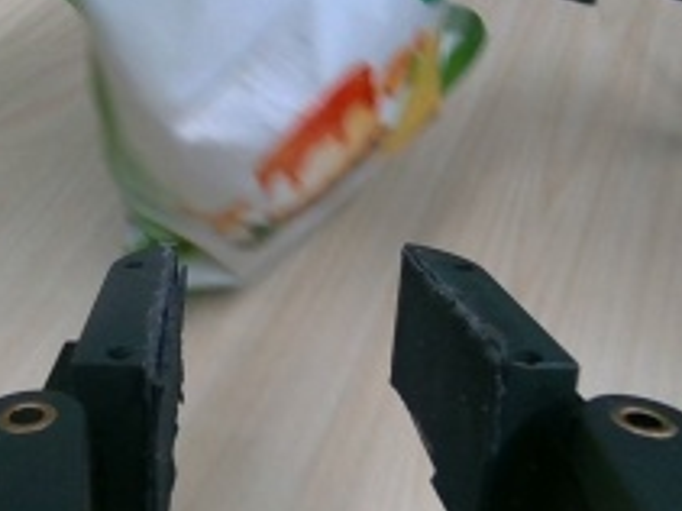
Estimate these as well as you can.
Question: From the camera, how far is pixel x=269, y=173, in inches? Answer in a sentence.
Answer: The distance from the camera to pixel x=269, y=173 is 6.7 inches.

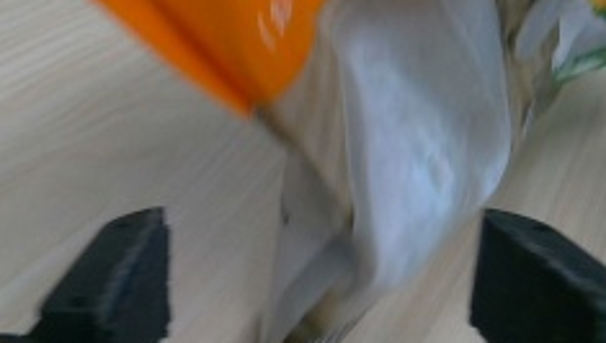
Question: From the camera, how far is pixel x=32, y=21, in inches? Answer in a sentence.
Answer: The distance from the camera to pixel x=32, y=21 is 8.9 inches.

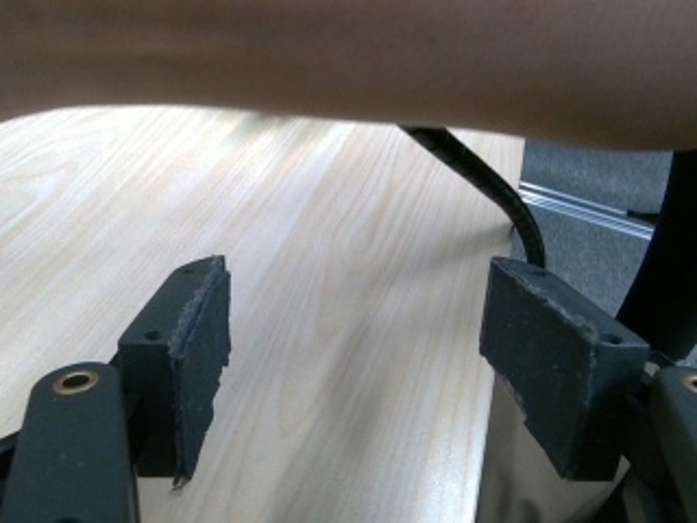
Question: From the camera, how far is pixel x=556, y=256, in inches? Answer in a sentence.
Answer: The distance from the camera to pixel x=556, y=256 is 46.6 inches.

